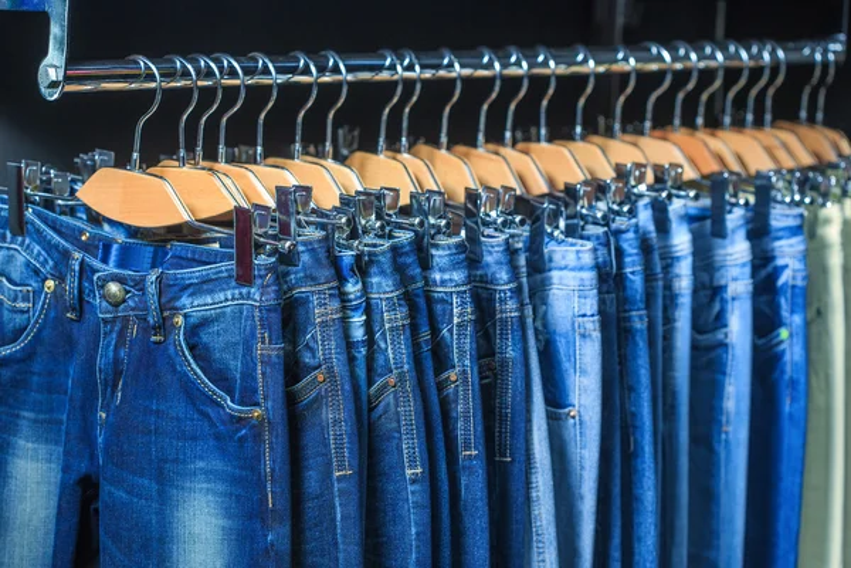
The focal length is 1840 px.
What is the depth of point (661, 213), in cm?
179.1
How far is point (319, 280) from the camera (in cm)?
146.4
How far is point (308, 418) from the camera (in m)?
1.47
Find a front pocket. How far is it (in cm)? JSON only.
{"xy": [221, 357], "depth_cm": 146.2}
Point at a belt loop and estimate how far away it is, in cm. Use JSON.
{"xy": [155, 306], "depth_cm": 147.4}
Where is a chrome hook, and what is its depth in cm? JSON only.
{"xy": [146, 114], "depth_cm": 158.8}
